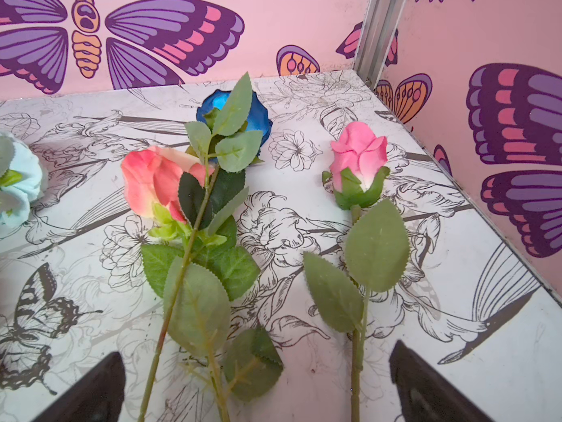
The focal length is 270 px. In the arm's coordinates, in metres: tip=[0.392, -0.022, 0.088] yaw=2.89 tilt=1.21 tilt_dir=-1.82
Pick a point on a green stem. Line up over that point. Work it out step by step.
Green stem: at (208, 187)
Going straight down, the gripper lands at: (255, 409)
Gap right in the picture ~ -0.035 m
Gap up in the picture ~ 0.121 m
Picture right, in the arm's axes = (cos(yaw), sin(yaw)) = (cos(2.89), sin(2.89)) = (-0.969, 0.249)
Picture up, in the arm's axes = (-sin(yaw), cos(yaw)) = (-0.249, -0.969)
Move = gap right * picture right + gap up * picture up = -0.035 * (-0.969, 0.249) + 0.121 * (-0.249, -0.969) = (0.004, -0.126) m
Target = tip + move = (0.392, -0.022) + (0.004, -0.126) = (0.396, -0.148) m
Length of the move = sqrt(0.004**2 + (-0.126)**2) = 0.126 m
Lined up already (within 0.02 m)? 0.126 >= 0.02, so no
